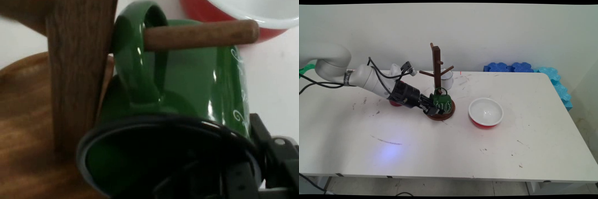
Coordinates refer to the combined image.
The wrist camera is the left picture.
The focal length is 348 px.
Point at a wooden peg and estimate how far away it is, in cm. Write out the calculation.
Position in the image: (200, 35)
Edges: (144, 39), (259, 31)
Span in pixels = √((259 − 144)² + (39 − 31)²) = 115 px
Real span ≈ 4.9 cm
Distance from the camera = focal length × real span ÷ span in pixels = 348 × 4.9 ÷ 115 = 14.8 cm
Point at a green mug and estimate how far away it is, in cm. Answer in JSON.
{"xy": [191, 88], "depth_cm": 15.2}
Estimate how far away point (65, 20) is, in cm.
13.0
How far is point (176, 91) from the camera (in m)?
0.15
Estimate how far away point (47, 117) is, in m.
0.26
